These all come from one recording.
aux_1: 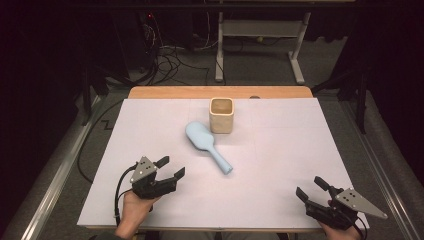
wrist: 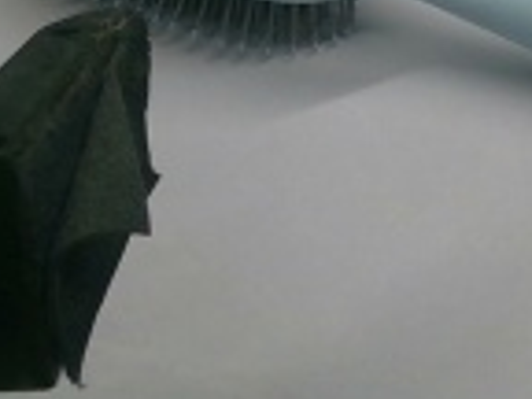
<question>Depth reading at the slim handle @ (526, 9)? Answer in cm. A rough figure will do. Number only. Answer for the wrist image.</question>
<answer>22</answer>
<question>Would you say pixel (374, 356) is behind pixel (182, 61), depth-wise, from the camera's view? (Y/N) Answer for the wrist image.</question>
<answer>N.</answer>
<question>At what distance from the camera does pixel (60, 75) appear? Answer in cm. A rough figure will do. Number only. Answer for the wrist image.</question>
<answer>9</answer>
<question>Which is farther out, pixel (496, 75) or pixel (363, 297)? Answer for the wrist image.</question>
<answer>pixel (496, 75)</answer>
